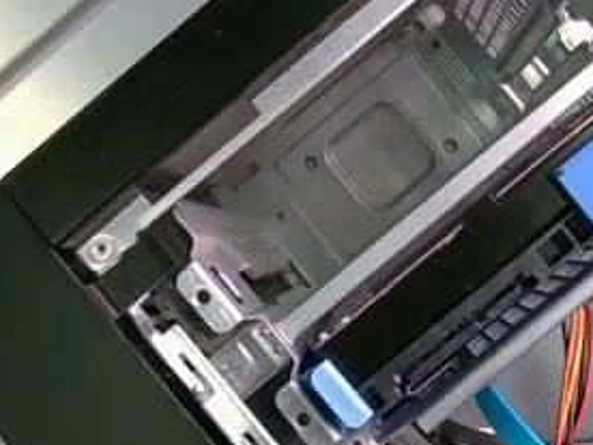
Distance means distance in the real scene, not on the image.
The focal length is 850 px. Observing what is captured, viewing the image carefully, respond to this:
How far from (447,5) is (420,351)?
0.573 feet

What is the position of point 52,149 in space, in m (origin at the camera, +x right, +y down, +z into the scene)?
(-0.051, -0.015, 0.184)

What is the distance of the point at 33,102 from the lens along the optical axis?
369 millimetres

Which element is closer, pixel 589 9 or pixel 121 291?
pixel 121 291

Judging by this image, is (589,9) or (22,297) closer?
(22,297)

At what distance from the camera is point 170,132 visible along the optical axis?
7.17 inches

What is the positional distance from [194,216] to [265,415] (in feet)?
0.178

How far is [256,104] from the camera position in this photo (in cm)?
18.6

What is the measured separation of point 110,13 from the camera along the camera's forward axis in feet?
1.201

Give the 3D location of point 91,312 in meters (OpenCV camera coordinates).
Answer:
(-0.043, 0.019, 0.184)

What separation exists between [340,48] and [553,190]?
0.058 metres

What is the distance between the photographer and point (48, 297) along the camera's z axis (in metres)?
0.185

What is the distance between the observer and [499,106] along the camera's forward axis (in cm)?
34.2

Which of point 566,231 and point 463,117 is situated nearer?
point 566,231

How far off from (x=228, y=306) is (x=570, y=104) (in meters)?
0.092

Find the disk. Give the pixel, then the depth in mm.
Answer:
(499, 325), 198 mm

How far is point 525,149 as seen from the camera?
19.8 centimetres

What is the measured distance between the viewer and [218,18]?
181 millimetres
